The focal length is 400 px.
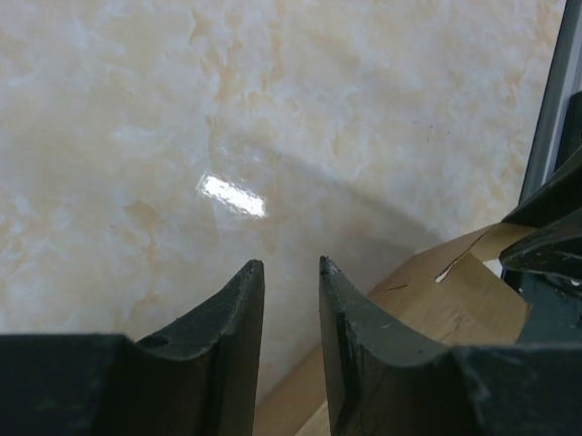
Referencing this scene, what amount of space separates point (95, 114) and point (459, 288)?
0.237 metres

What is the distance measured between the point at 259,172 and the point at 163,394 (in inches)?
9.19

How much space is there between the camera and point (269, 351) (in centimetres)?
25.7

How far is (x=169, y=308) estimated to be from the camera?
241 millimetres

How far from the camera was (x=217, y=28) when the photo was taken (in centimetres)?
28.0

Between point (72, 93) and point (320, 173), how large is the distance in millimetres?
171

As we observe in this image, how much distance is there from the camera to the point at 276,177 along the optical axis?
0.278 metres

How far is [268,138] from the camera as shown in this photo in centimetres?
28.0

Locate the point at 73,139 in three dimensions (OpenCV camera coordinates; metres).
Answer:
(-0.133, -0.048, 0.238)

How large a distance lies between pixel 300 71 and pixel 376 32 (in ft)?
0.274

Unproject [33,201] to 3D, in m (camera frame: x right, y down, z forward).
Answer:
(-0.150, -0.009, 0.226)

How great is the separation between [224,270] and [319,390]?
0.323ft

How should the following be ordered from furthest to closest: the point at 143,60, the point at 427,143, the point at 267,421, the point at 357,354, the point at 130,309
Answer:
the point at 427,143, the point at 143,60, the point at 130,309, the point at 267,421, the point at 357,354

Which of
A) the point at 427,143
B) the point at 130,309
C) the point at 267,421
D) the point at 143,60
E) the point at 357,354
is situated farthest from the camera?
the point at 427,143

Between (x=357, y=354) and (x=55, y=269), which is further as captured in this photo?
(x=55, y=269)

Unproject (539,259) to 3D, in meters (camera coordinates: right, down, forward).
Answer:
(0.135, 0.023, 0.214)

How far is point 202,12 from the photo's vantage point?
0.278 meters

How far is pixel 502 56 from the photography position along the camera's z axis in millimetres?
372

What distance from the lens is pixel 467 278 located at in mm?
210

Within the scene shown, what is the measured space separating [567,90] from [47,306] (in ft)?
1.583

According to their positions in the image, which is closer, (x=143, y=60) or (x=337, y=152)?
(x=143, y=60)

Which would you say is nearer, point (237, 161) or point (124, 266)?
point (124, 266)

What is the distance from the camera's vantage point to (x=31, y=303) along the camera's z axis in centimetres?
21.8
